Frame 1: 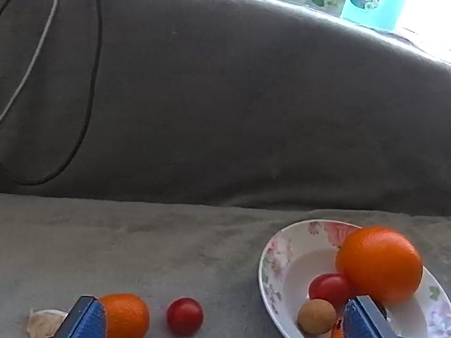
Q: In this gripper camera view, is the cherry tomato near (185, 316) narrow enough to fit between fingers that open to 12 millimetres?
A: No
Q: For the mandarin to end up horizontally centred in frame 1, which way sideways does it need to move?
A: Right
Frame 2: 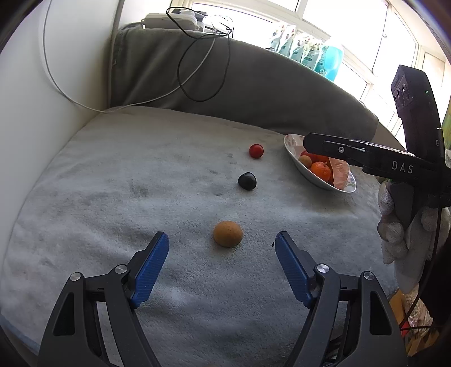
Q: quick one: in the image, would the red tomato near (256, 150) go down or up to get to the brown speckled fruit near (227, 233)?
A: Down
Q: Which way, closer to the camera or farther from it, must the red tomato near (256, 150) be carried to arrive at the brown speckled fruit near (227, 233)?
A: Closer
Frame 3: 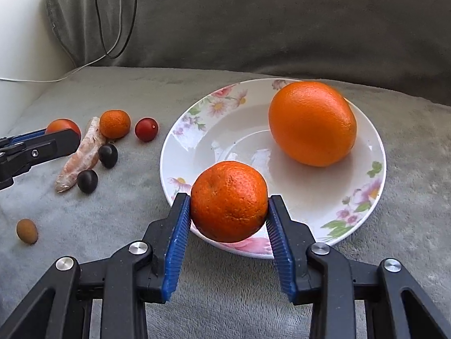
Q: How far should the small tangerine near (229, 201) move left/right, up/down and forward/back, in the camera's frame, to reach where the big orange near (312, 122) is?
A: Right by 60 millimetres, then up by 38 millimetres, then forward by 63 millimetres
